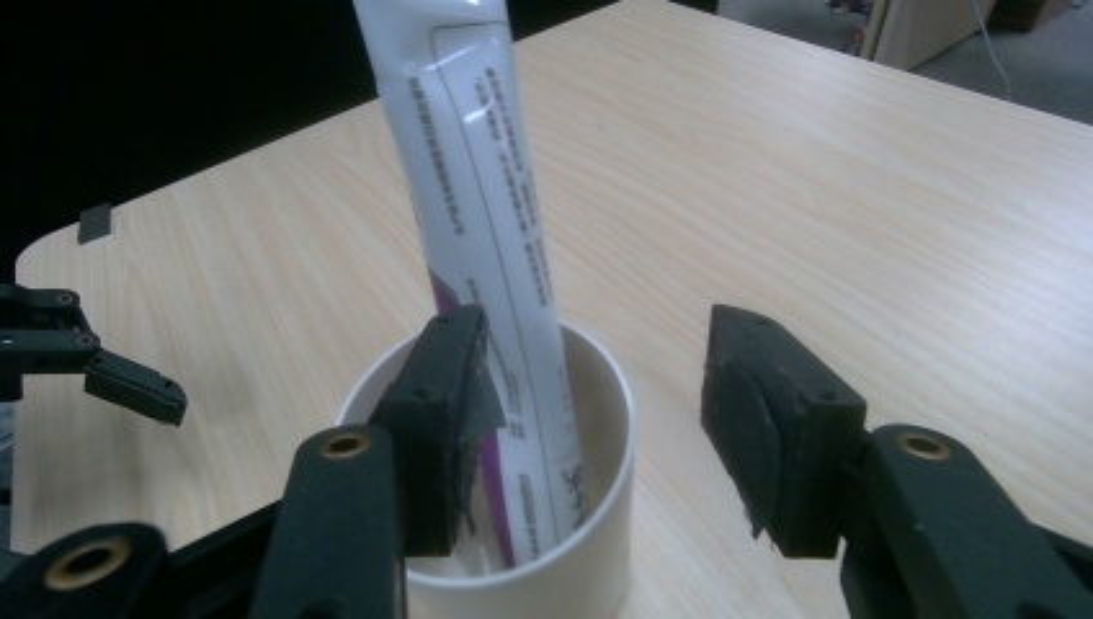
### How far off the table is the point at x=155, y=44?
~65 millimetres

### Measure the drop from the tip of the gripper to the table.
~127 millimetres

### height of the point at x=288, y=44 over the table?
~34 millimetres

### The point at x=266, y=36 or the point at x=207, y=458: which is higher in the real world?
the point at x=266, y=36

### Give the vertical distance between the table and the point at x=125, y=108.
~29 millimetres

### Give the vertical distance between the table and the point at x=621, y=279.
~0 millimetres

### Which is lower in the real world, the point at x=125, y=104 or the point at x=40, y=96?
the point at x=125, y=104

